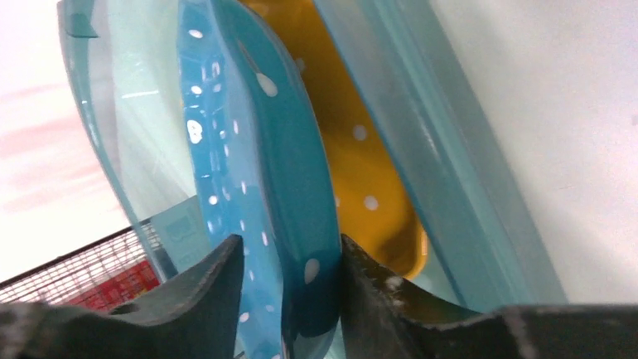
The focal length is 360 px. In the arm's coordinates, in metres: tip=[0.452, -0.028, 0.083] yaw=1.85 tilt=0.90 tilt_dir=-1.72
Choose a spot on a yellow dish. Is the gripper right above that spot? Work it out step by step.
Yellow dish: pixel (358, 166)
Going straight down, the gripper lands at: (368, 197)
Error right in the image ≈ -0.008 m
Error up in the image ≈ 0.015 m
Image right, in the arm's axes = (cos(yaw), sin(yaw)) = (cos(1.85), sin(1.85)) = (-0.276, 0.961)
Image up, in the arm's axes = (-sin(yaw), cos(yaw)) = (-0.961, -0.276)
Move = error right * image right + error up * image up = -0.008 * (-0.276, 0.961) + 0.015 * (-0.961, -0.276) = (-0.012, -0.012) m
Target = tip + move = (0.452, -0.028) + (-0.012, -0.012) = (0.440, -0.040) m
Length of the move = sqrt((-0.012)^2 + (-0.012)^2) = 0.017 m
Lined up (within 0.02 m)? 0.017 < 0.02, so yes
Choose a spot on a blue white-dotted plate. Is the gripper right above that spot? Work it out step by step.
Blue white-dotted plate: pixel (250, 149)
Going straight down, the gripper lands at: (368, 197)
Error right in the image ≈ 0.003 m
Error up in the image ≈ 0.048 m
Image right, in the arm's axes = (cos(yaw), sin(yaw)) = (cos(1.85), sin(1.85)) = (-0.276, 0.961)
Image up, in the arm's axes = (-sin(yaw), cos(yaw)) = (-0.961, -0.276)
Move = error right * image right + error up * image up = 0.003 * (-0.276, 0.961) + 0.048 * (-0.961, -0.276) = (-0.047, -0.010) m
Target = tip + move = (0.452, -0.028) + (-0.047, -0.010) = (0.405, -0.038) m
Length of the move = sqrt((-0.047)^2 + (-0.010)^2) = 0.048 m
Lined up (within 0.02 m)? 0.048 >= 0.02, so no
